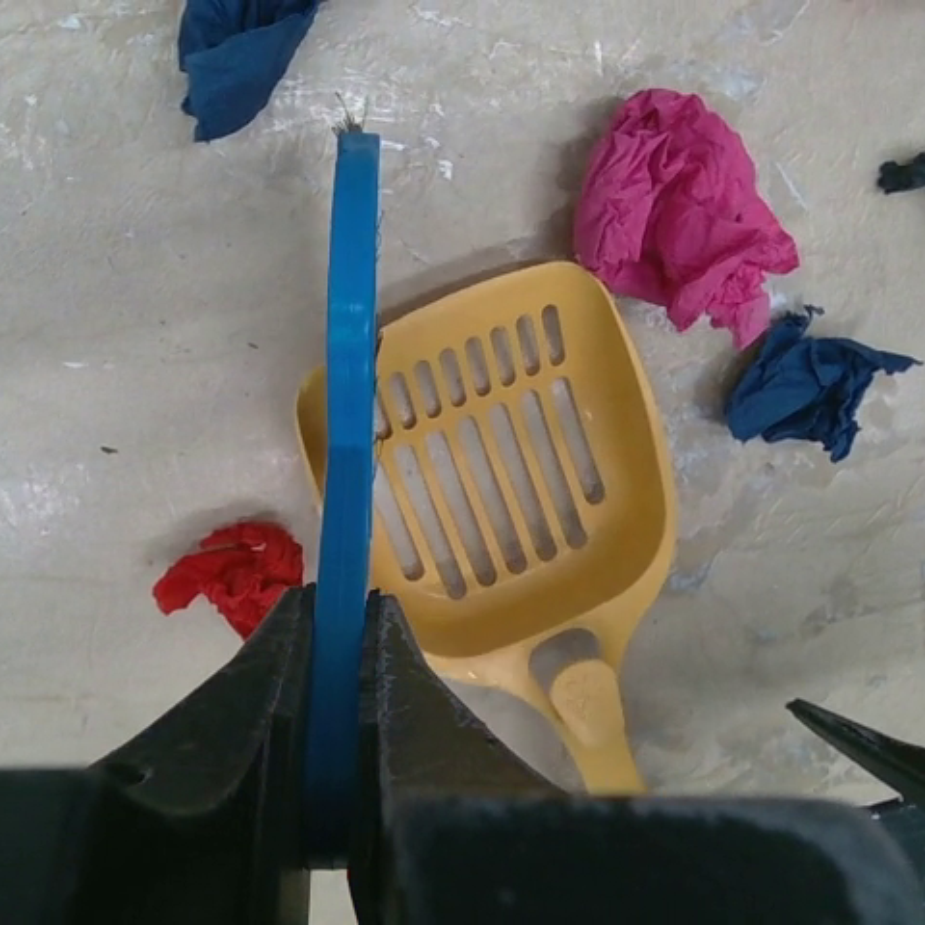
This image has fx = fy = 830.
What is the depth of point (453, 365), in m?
0.250
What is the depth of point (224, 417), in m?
0.249
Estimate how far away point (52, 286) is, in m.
0.226
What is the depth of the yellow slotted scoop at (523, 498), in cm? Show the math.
Physical span ~ 12.7 cm
Endpoints: (516, 697), (532, 268)
Apparent span = sqrt((532 - 516)**2 + (697 - 268)**2) = 429 px
Distance from the camera = focal length * physical span / apparent span = 830 * 12.7 / 429 = 24.6 cm
